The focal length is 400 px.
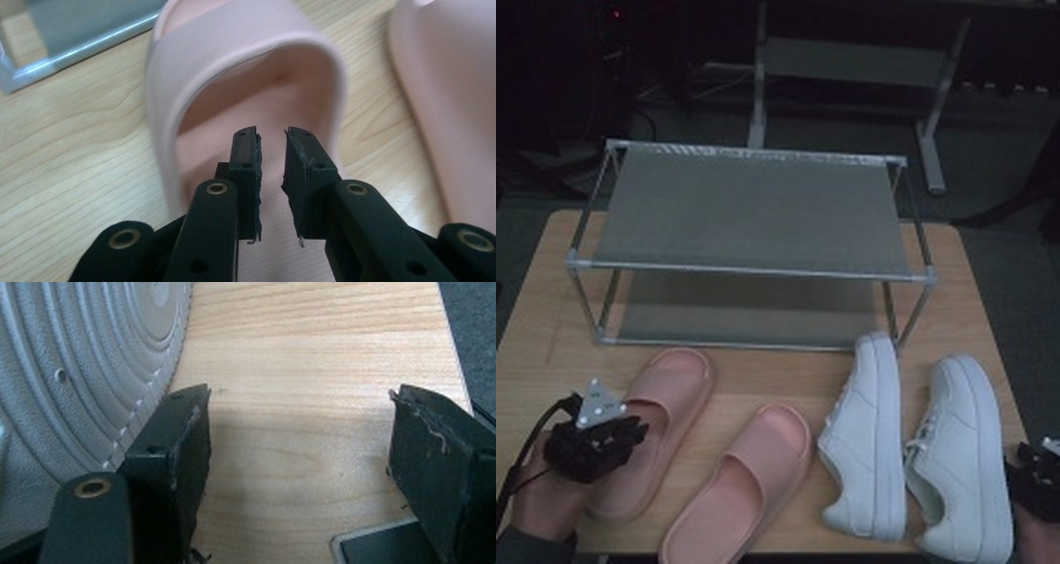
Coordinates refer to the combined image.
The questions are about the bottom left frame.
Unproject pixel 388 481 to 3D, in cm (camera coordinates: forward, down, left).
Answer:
(10.7, 1.6, -3.8)

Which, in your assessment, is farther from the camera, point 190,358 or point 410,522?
point 190,358

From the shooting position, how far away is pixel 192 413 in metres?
0.084

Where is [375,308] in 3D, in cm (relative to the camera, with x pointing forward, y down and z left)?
(13.8, -4.1, -4.5)

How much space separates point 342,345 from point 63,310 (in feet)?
0.285

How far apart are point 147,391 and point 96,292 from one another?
35mm

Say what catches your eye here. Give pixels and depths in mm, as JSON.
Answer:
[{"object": "ribbed sneaker sole", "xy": [12, 317], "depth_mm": 67}]

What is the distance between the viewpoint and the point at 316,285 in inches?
5.85

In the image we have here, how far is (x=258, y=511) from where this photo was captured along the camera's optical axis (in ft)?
0.358

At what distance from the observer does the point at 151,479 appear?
69 millimetres

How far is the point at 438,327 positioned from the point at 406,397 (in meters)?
0.055

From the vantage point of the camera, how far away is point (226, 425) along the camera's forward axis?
12.4 cm

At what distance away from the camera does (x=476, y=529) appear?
70 mm

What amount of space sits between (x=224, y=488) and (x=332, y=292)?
0.083 metres

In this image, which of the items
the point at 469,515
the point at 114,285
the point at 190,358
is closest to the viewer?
the point at 469,515

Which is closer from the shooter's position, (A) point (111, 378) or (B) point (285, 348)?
(A) point (111, 378)

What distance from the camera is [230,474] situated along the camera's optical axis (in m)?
0.116

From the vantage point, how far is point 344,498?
107 millimetres
